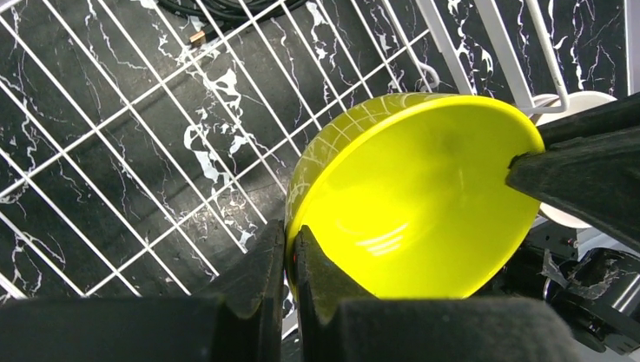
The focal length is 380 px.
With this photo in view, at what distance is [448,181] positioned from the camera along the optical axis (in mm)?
189

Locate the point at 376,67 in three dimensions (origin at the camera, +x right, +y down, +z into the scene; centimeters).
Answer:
(5.3, -10.7, 36.0)

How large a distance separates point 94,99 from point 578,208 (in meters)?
0.304

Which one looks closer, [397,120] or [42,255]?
[397,120]

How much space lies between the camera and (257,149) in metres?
0.327

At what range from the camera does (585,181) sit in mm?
138

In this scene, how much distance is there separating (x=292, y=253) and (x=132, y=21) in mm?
247

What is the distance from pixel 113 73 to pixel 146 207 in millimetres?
107

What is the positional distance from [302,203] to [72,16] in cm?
25.5

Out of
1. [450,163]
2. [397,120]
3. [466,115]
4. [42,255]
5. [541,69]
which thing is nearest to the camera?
[397,120]

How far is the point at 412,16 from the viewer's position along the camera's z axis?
0.368 metres

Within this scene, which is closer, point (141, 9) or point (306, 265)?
point (306, 265)

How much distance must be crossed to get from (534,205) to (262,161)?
21.9 centimetres

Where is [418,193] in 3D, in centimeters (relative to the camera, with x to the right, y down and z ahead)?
(5.0, 0.6, 19.3)

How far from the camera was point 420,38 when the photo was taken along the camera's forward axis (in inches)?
14.72

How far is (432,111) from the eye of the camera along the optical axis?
16.0 centimetres

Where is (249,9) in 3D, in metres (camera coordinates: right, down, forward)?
(-0.058, -0.141, 0.305)

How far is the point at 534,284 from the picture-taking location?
415mm

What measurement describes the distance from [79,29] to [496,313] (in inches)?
12.68

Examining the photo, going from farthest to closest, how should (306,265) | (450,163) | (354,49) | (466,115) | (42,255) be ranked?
(354,49), (42,255), (450,163), (466,115), (306,265)

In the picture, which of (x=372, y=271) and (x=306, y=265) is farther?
(x=372, y=271)

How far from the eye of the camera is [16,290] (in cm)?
26.8

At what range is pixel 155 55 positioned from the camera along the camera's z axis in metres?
0.284
